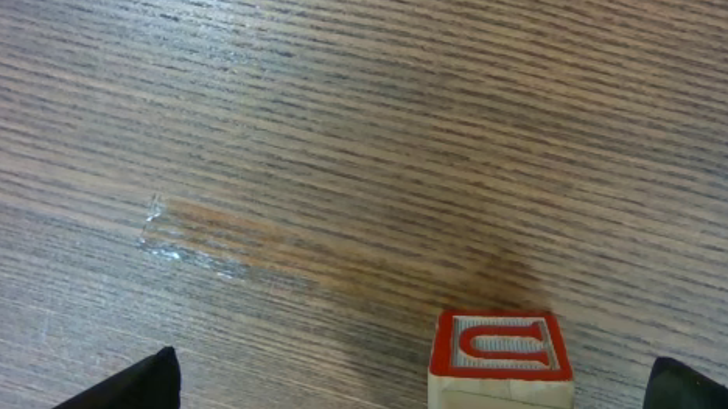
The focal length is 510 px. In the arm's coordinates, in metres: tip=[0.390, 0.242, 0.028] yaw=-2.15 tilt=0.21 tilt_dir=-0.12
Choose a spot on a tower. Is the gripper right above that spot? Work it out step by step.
Tower: pixel (498, 349)
Going straight down, the gripper lands at: (426, 295)
Offset right in the image ≈ 0.018 m
Offset up in the image ≈ -0.005 m
Image right, in the arm's axes = (cos(yaw), sin(yaw)) = (cos(-2.15), sin(-2.15)) = (-0.547, -0.837)
Image up, in the arm's axes = (-sin(yaw), cos(yaw)) = (0.837, -0.547)
Move = offset right × image right + offset up × image up = 0.018 × (-0.547, -0.837) + (-0.005) × (0.837, -0.547) = (-0.014, -0.012) m
Goal = tip + move = (0.390, 0.242) + (-0.014, -0.012) = (0.376, 0.230) m
Distance to move = √((-0.014)² + (-0.012)²) = 0.018 m
Lined up (within 0.02 m)? 0.018 < 0.02, so yes
